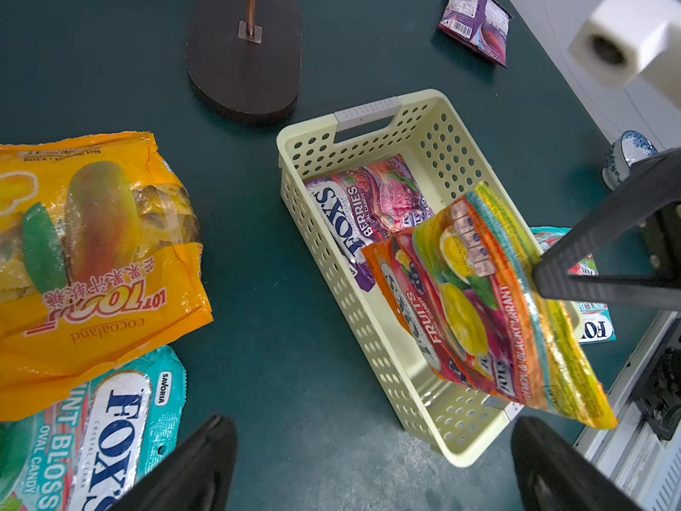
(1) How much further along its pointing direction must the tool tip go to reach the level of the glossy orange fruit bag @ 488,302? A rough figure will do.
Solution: ~8 cm
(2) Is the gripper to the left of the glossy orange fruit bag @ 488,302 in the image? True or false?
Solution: true
